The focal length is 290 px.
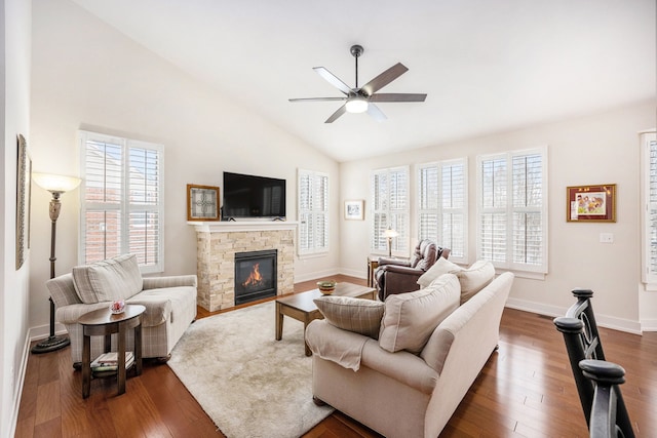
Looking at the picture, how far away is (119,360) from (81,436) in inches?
20.9

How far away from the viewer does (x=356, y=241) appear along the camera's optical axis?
262 inches

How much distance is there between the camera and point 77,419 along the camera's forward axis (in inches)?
80.9

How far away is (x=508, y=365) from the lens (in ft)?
9.07

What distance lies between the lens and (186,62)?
4.27 meters

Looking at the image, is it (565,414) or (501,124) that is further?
(501,124)

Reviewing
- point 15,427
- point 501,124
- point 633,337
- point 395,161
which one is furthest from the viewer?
point 395,161

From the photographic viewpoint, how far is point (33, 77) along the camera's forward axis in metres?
3.33

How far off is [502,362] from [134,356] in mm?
3399

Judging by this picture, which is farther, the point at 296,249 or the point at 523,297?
the point at 296,249

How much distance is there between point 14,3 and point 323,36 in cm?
253

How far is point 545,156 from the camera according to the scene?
416cm

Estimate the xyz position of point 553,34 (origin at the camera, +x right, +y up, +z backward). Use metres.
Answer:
(2.08, 1.71, -2.71)

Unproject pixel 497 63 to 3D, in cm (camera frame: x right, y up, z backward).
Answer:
(184, 170, -319)

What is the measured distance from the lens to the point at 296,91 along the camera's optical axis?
4.48 meters

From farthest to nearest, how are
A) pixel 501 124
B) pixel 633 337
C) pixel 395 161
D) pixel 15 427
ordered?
pixel 395 161 → pixel 501 124 → pixel 633 337 → pixel 15 427

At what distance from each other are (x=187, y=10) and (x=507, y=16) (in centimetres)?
333

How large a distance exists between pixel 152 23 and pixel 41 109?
1635 mm

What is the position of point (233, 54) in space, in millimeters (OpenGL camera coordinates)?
(-1282, 2217, -3965)

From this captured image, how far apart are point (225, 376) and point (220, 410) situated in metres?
0.44

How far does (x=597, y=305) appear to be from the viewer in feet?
12.6

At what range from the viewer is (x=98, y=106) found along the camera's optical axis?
3748 mm

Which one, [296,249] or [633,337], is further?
[296,249]
